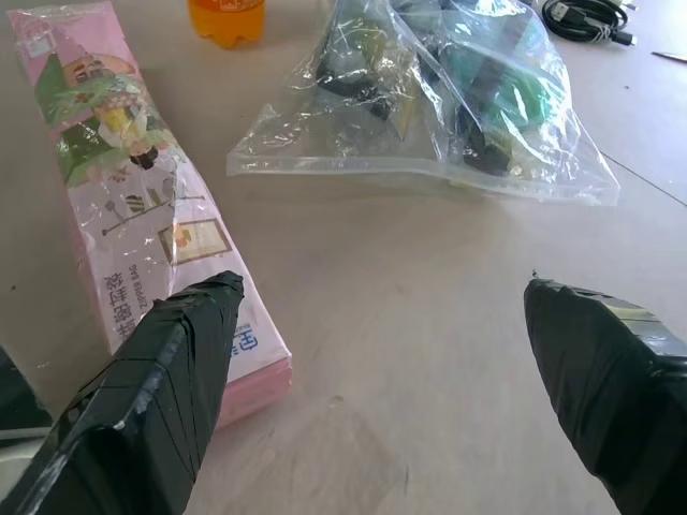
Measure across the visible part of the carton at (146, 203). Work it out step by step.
True span ≈ 5.8 cm
Opposite edges: (80, 237), (200, 177)
Apparent span = √((200 − 80)² + (237 − 177)²) = 134 px
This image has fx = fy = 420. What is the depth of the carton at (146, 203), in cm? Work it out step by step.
Distance from the camera = focal length × true span ÷ apparent span = 420 × 5.8 ÷ 134 = 18.2 cm
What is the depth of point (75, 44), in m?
0.246
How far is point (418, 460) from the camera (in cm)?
17.7
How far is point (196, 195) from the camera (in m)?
0.194
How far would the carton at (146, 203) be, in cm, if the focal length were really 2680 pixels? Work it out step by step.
Distance from the camera = focal length × true span ÷ apparent span = 2680 × 5.8 ÷ 134 = 116.0 cm
